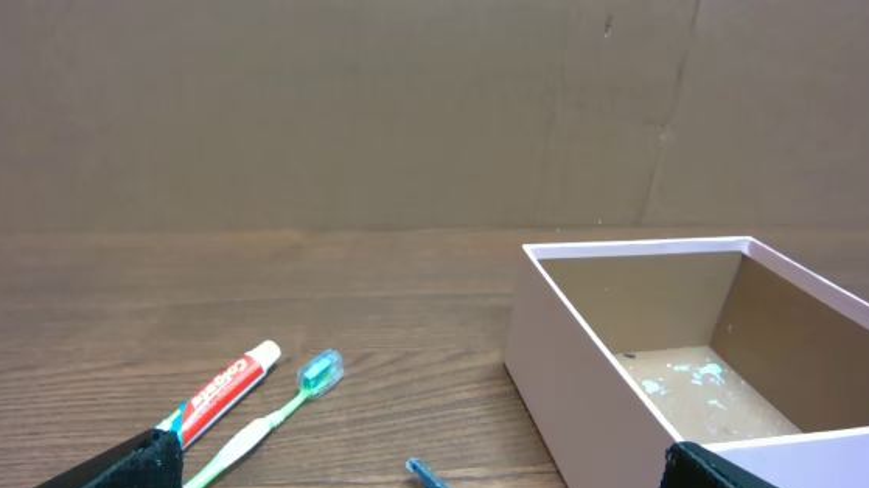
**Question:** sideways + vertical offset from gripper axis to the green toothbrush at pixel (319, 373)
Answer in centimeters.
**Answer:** 7 left, then 14 down

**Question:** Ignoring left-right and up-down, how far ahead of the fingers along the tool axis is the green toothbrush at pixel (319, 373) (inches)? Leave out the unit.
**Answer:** 8

